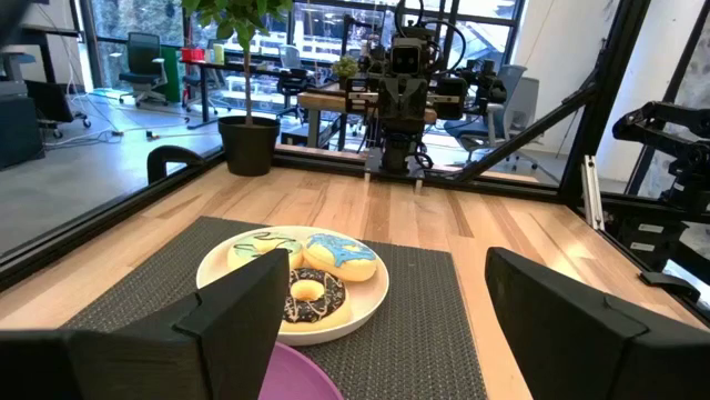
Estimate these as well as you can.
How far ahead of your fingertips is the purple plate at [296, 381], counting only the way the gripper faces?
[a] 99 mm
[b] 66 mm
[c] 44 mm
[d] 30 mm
a
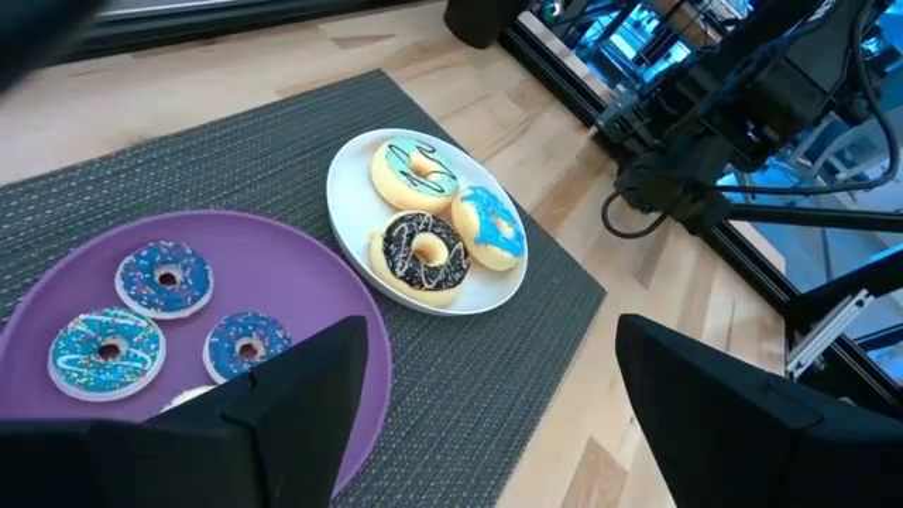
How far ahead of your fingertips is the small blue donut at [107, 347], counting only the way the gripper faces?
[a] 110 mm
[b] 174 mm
a
